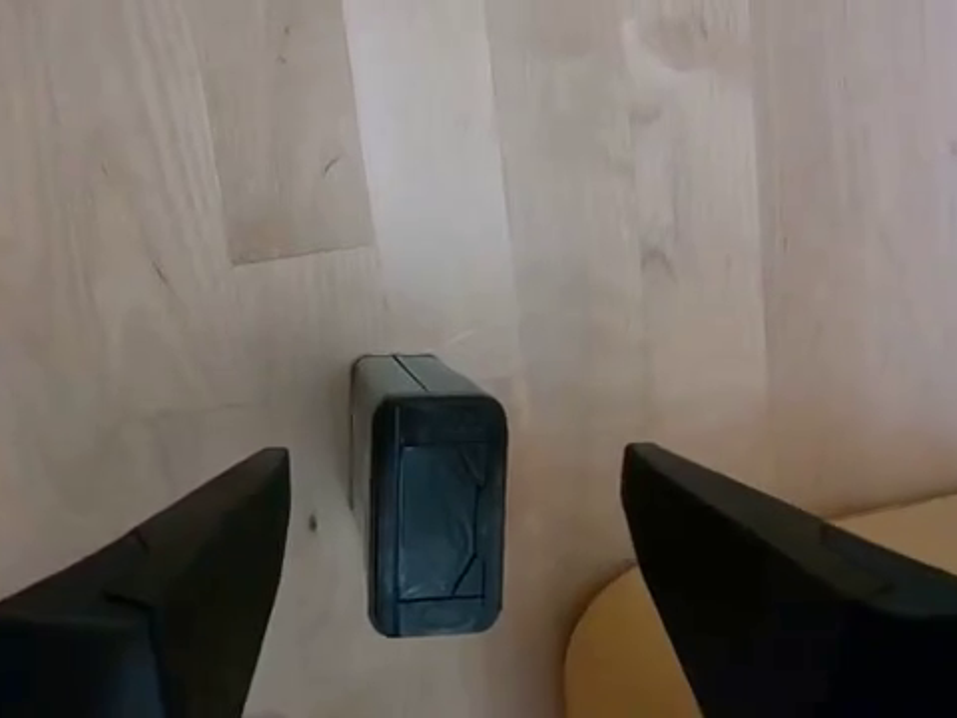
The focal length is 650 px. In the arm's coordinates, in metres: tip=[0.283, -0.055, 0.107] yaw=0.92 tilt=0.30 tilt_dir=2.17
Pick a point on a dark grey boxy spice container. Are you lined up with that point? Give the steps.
Dark grey boxy spice container: pixel (429, 489)
Spot straight below the gripper: (430, 442)
Offset right in the picture ≈ 0.000 m
Offset up in the picture ≈ -0.010 m
Picture right, in the arm's axes = (cos(yaw), sin(yaw)) = (cos(0.92), sin(0.92)) = (0.606, 0.796)
Picture up, in the arm's axes = (-sin(yaw), cos(yaw)) = (-0.796, 0.606)
Move = offset right × picture right + offset up × picture up = 0.000 × (0.606, 0.796) + (-0.010) × (-0.796, 0.606) = (0.008, -0.006) m
Target = tip + move = (0.283, -0.055) + (0.008, -0.006) = (0.291, -0.061) m
Length of the move = √(0.008² + (-0.006)²) = 0.010 m
Lined up (within 0.02 m)? 0.010 < 0.02, so yes
